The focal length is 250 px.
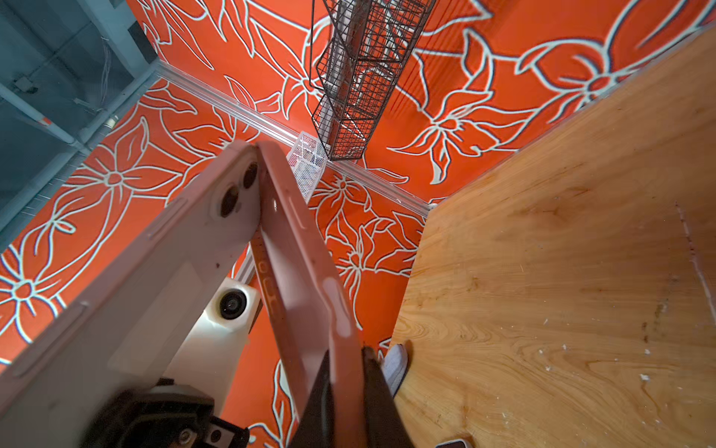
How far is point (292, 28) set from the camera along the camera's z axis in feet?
1.617

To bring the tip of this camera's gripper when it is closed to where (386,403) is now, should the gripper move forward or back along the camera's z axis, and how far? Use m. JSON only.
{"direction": "back", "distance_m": 0.028}

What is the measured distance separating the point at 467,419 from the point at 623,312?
0.222 metres

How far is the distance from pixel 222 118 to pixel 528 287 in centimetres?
86.8

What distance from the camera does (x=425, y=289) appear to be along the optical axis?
0.598 metres

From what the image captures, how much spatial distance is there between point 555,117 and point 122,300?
22.87 inches

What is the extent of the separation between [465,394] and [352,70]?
1.775ft

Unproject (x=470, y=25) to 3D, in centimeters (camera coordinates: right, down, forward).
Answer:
(18.1, -26.7, 37.5)

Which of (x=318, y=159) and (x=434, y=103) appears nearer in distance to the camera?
(x=434, y=103)

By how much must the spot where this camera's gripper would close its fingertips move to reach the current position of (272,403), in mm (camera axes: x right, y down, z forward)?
(-191, 381, 524)

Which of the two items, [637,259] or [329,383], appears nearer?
[329,383]

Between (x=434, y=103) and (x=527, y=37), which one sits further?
(x=434, y=103)

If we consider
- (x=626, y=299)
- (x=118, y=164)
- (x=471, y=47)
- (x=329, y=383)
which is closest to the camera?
(x=329, y=383)

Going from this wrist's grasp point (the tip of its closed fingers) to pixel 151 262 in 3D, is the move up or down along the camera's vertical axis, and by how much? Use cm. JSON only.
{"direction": "up", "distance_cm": 3.5}

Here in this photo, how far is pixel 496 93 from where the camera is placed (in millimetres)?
440

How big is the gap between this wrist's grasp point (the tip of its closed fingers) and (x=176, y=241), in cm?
7.9

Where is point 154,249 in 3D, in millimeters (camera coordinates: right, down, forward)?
(-70, 11, 90)

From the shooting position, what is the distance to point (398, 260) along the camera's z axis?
78.4 centimetres

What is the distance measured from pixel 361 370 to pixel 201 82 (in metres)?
0.939

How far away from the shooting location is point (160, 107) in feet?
2.478

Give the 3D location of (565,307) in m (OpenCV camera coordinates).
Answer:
(0.237, 0.093, 0.274)

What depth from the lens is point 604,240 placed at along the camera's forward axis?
0.267m

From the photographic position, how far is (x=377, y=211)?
0.816m

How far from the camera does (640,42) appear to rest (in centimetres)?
31.4

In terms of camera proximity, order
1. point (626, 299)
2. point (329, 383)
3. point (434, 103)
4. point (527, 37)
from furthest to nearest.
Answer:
point (434, 103)
point (527, 37)
point (626, 299)
point (329, 383)

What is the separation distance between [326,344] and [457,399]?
0.386 meters

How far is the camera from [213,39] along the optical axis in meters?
0.603
